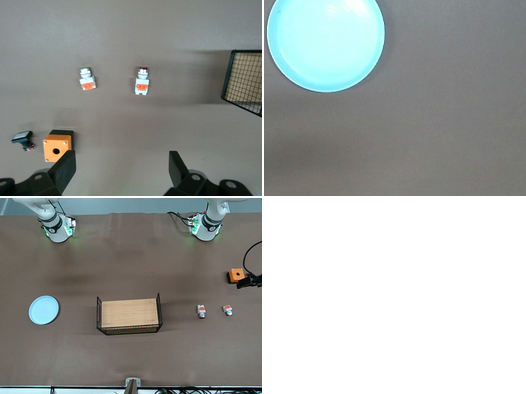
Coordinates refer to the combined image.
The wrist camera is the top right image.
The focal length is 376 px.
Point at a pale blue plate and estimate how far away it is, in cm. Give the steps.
Location: (326, 33)
Edge pixels: (266, 32), (385, 32)
Size in the image = 385 - 266 = 119 px
Physical size ~ 18.8 cm
Depth = focal length * physical size / size in the image = 376 * 18.8 / 119 = 59.4 cm
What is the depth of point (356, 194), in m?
0.64
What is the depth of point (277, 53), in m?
0.60
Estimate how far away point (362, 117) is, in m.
0.62
